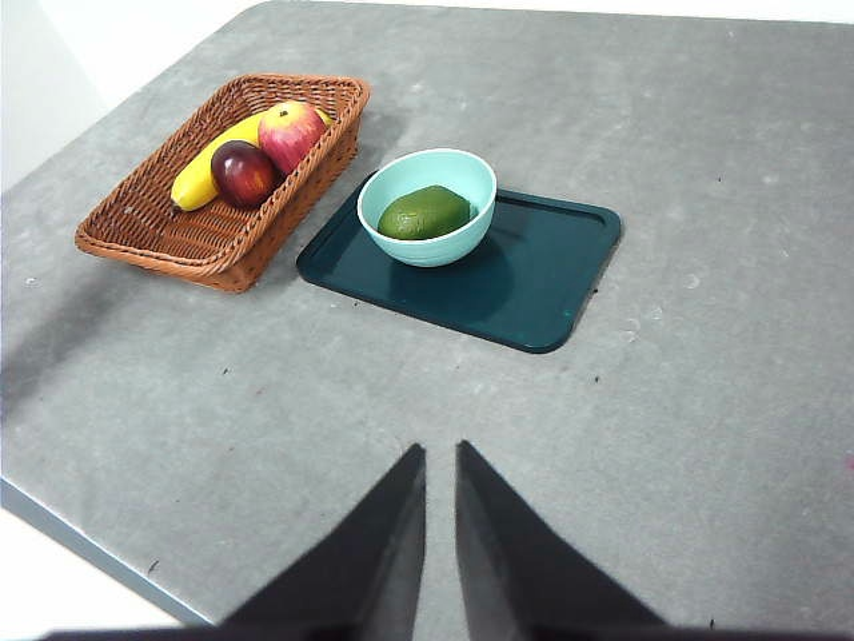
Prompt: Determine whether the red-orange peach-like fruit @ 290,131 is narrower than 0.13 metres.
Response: Yep

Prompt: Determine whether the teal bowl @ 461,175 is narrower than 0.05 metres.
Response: Nope

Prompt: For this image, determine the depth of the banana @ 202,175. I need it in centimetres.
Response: Roughly 61.3 centimetres.

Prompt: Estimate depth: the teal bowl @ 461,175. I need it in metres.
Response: Somewhere near 0.539 metres.

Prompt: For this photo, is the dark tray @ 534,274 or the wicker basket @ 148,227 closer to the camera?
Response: That's the dark tray.

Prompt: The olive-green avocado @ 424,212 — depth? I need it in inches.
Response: Roughly 19.9 inches from the viewpoint.

